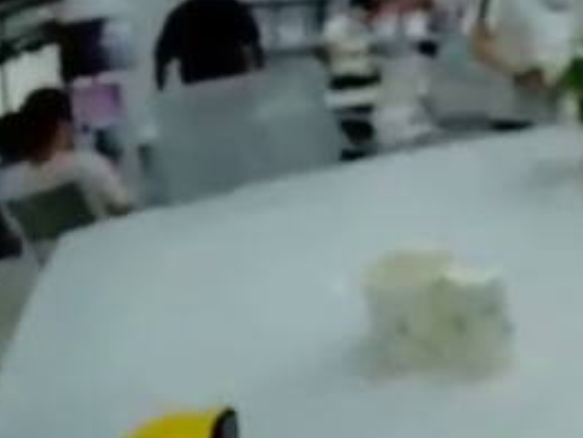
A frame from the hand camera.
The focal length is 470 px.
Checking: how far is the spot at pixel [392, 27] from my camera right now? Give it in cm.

512.3 cm

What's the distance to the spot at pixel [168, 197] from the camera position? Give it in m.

1.096 m

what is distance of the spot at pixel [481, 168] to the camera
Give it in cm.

95.0 cm

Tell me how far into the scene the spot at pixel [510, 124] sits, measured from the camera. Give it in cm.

151.4 cm

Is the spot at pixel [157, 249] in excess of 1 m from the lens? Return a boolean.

false

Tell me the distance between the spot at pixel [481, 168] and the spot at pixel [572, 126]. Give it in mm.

593 mm

